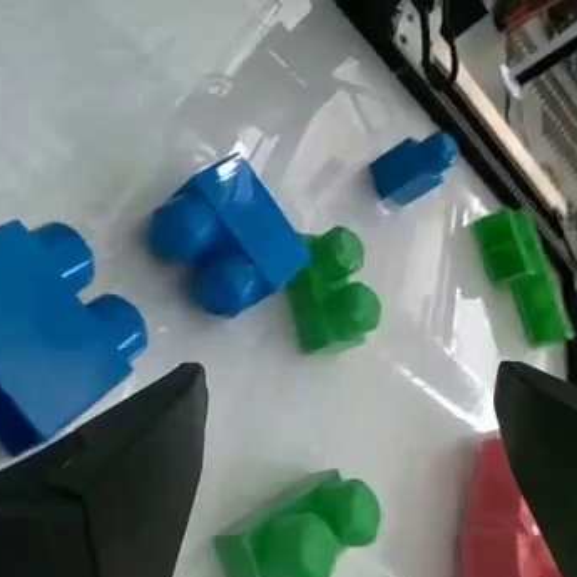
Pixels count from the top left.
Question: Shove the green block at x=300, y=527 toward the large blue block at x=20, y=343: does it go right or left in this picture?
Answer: Left

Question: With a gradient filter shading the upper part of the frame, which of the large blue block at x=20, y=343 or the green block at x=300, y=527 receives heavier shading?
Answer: The large blue block

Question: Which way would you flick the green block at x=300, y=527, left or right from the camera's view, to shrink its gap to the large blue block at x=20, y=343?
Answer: Left

